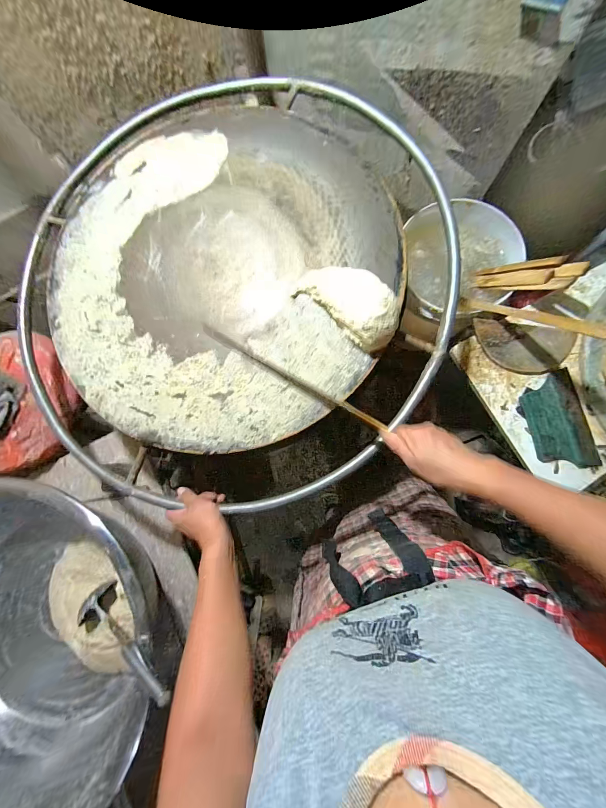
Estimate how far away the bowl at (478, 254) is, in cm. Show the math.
Edge pixels: (407, 259), (526, 259)
Actual size ≈ 28.9 cm
Size in the image = 526 - 407 = 119 px
Focal length ≈ 300 px
Depth = focal length * actual size / size in the image = 300 * 28.9 / 119 = 72.9 cm
